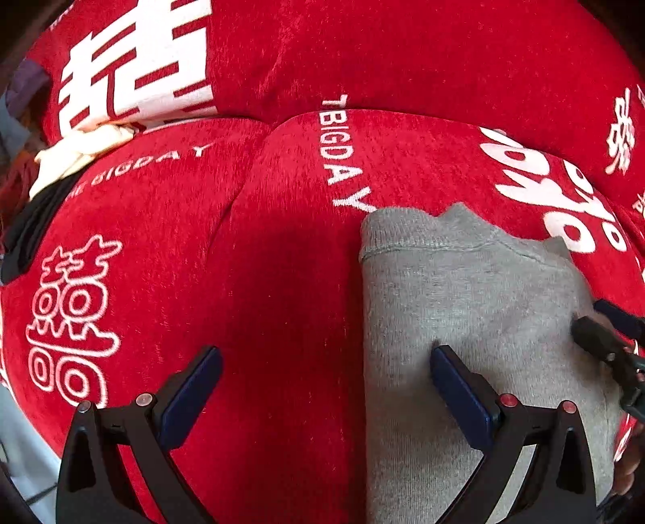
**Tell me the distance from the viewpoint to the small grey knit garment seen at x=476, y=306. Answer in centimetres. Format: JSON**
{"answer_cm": 10.3}

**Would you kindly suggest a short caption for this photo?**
Robot grippers working with folded laundry

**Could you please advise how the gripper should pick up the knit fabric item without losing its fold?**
Pinch all layers together, lift gently

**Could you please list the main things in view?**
Red patterned fabric, folded grey garment, black gripper jaws, other bunched cloth

